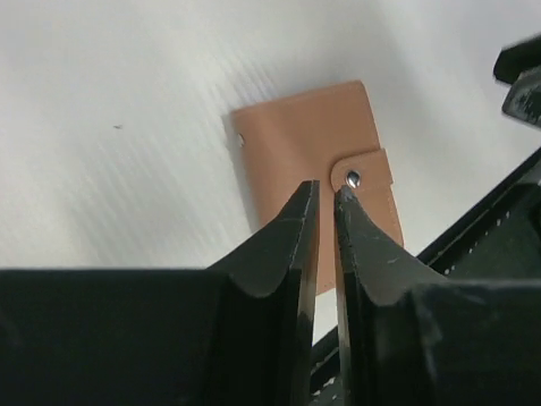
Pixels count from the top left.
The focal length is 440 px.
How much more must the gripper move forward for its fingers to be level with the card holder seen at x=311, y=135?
7.1 centimetres
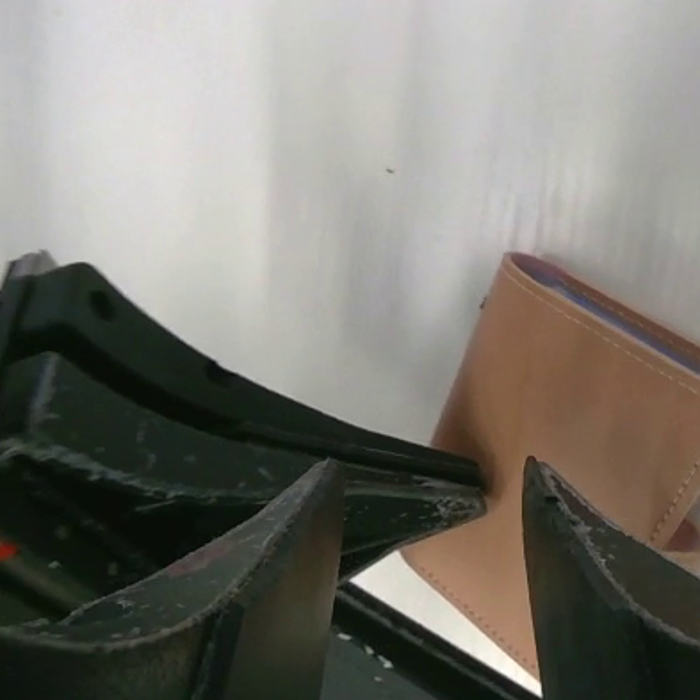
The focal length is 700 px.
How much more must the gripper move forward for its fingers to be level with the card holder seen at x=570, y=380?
3.5 centimetres
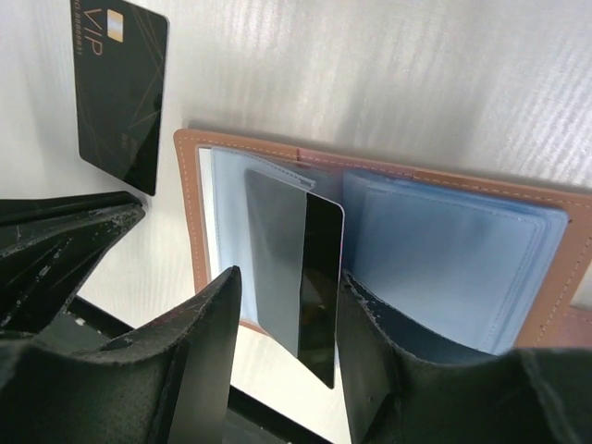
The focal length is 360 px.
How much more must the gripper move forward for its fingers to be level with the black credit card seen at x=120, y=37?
8.1 centimetres
